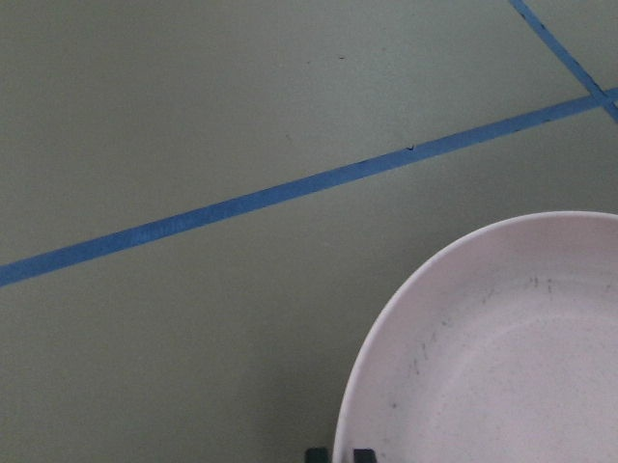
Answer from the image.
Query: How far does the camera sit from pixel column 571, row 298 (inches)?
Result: roughly 7.9 inches
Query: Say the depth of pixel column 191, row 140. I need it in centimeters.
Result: roughly 24.1 centimeters
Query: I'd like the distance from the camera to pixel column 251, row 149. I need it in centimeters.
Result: roughly 24.1 centimeters
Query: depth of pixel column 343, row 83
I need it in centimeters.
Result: roughly 26.9 centimeters
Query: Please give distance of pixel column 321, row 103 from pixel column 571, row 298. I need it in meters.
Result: roughly 0.163 meters
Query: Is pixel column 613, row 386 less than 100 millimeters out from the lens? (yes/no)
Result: no
